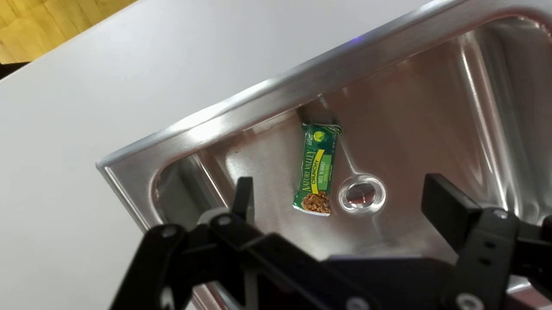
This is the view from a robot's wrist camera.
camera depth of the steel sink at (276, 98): 29.9 centimetres
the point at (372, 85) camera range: 39.8 centimetres
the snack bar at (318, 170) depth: 42.0 centimetres
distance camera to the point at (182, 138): 31.8 centimetres
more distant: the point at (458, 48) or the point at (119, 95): The point at (458, 48)
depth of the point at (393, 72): 38.9 centimetres
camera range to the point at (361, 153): 43.0 centimetres
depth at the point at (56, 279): 40.6 centimetres
